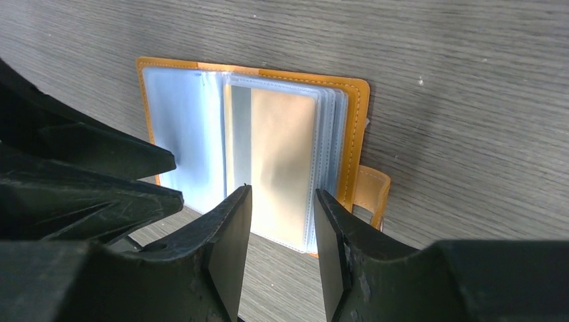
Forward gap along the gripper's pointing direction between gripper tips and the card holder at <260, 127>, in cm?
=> Approximately 3.0 cm.
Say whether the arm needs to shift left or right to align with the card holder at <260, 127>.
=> Left.
